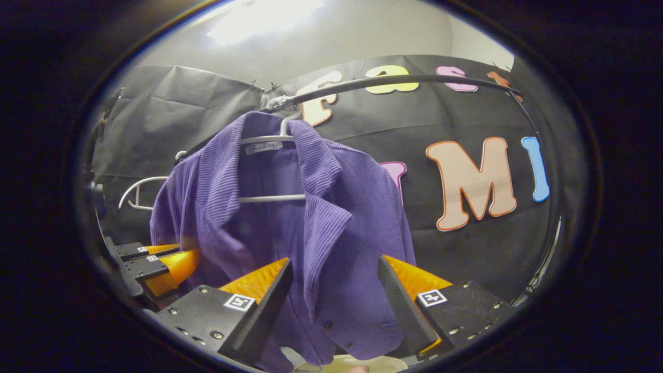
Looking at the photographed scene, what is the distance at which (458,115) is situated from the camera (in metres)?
0.409

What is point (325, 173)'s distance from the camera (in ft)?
0.604

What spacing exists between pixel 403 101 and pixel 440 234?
549 millimetres

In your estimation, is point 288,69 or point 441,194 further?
point 288,69

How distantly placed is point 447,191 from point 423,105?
36.3 cm

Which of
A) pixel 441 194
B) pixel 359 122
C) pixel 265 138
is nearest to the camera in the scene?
pixel 265 138

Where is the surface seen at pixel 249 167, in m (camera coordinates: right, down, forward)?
(-0.114, -0.037, 0.207)

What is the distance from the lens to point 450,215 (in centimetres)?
40.4

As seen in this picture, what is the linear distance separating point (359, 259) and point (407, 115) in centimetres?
53.9

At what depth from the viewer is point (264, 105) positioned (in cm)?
80.2

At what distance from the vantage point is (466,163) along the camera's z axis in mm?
379

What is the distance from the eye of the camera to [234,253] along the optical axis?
0.147 meters

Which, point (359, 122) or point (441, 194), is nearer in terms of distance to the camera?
point (441, 194)

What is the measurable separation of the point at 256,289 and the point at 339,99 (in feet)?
2.448

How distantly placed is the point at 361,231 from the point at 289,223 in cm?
9.5

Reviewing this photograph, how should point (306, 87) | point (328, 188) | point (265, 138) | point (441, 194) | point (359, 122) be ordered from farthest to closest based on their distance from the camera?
point (306, 87), point (359, 122), point (441, 194), point (265, 138), point (328, 188)

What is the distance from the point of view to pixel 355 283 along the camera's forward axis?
193mm

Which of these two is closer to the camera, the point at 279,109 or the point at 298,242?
the point at 298,242

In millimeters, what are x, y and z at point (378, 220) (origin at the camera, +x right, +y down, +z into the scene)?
(64, 46, 219)

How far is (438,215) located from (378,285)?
347mm

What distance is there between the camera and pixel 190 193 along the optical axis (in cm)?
13.6

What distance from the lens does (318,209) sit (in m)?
0.180

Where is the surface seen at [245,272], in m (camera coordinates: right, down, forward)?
(-0.105, 0.112, 0.157)
